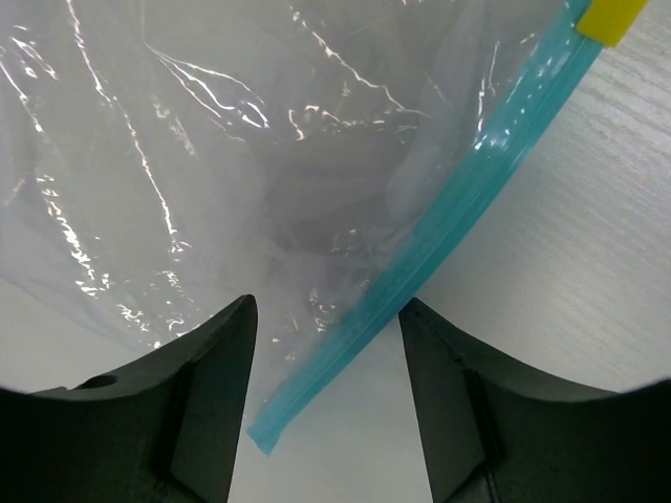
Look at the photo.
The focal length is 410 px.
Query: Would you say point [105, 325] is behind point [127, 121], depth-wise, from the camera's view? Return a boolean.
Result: true
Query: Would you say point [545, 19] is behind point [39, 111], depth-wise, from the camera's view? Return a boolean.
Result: false
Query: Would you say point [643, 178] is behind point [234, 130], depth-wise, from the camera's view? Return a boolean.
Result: false
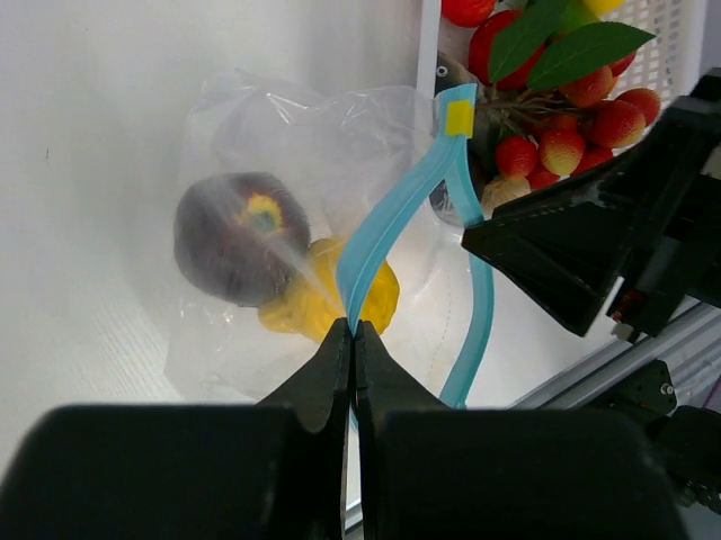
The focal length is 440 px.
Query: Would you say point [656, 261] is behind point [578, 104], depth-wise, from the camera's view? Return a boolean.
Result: false
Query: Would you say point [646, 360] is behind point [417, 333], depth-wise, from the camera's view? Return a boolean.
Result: true
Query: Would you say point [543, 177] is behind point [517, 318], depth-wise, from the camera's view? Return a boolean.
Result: false
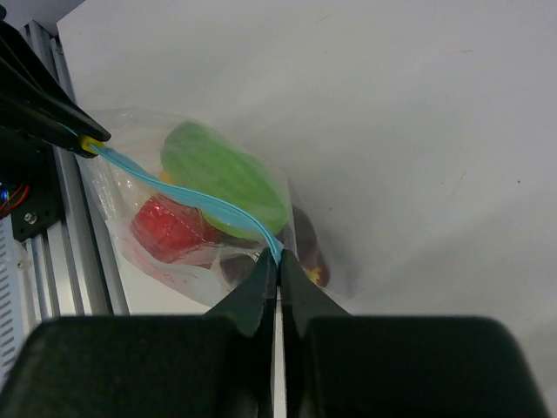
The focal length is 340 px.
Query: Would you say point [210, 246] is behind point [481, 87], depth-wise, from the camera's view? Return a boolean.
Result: false
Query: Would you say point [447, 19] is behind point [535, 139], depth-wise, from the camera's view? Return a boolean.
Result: true
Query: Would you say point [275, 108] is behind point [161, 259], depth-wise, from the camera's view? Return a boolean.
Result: true
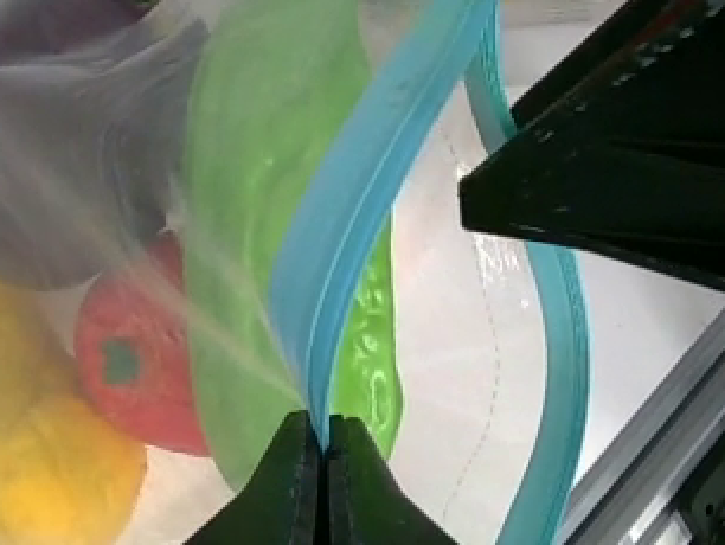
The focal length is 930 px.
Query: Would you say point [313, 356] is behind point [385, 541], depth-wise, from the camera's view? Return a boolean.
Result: true
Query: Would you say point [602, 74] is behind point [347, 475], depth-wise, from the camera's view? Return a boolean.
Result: true
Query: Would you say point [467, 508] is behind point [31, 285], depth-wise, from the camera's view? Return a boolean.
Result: true
